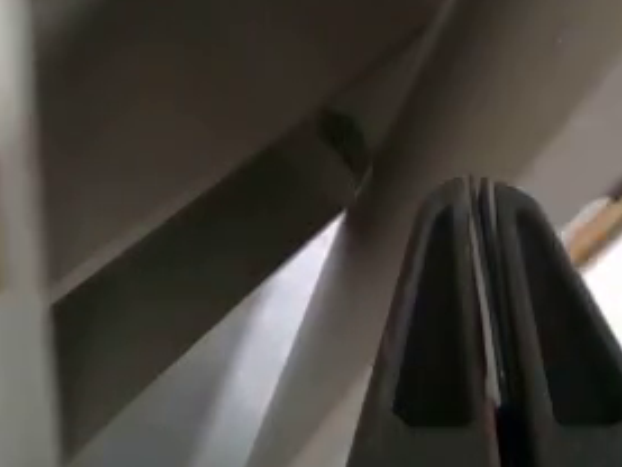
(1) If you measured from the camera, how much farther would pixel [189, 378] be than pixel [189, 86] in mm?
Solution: 339mm
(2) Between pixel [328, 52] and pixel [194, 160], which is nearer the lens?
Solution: Pixel [194, 160]
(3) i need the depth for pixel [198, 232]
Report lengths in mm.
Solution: 747mm
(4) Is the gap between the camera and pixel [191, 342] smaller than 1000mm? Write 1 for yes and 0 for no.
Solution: 1
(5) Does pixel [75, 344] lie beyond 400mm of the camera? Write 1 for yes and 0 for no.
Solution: 1
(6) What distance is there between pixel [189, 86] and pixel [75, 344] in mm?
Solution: 294mm
